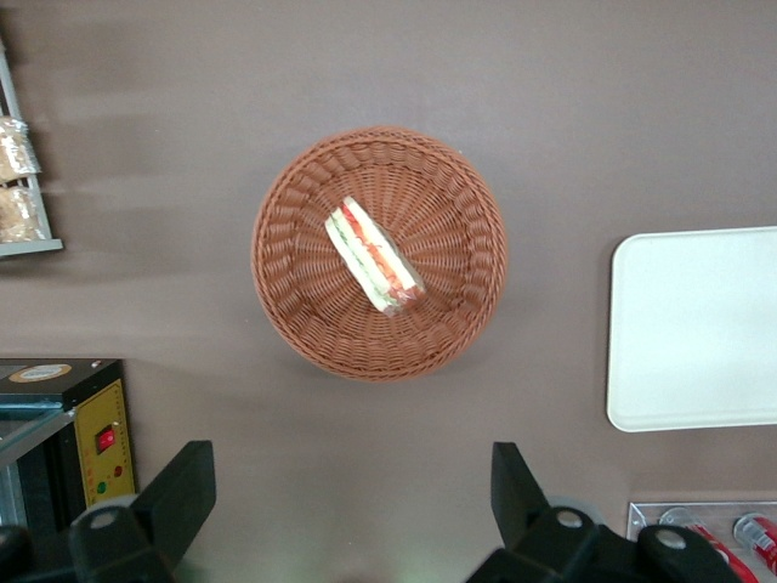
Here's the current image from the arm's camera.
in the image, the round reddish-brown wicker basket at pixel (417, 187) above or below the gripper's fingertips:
Above
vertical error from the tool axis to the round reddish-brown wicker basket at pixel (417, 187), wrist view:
Up 11.5 centimetres
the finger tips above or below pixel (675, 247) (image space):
Below
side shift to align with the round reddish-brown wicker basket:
Right 4.5 centimetres
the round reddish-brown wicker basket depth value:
56.1 centimetres
